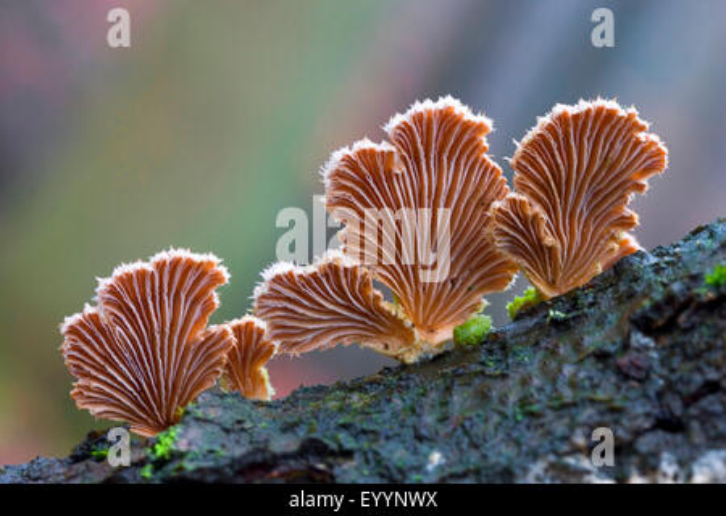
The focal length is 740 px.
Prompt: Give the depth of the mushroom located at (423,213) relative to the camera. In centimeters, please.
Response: ~6.9 cm

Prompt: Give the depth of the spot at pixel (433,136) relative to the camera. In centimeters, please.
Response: ~6.7 cm

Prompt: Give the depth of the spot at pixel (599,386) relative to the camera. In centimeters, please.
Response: ~5.5 cm

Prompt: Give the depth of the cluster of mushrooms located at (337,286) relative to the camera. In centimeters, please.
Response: ~6.7 cm

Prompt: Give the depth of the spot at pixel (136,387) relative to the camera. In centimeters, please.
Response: ~6.9 cm

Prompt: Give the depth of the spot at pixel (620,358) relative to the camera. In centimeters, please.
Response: ~5.5 cm

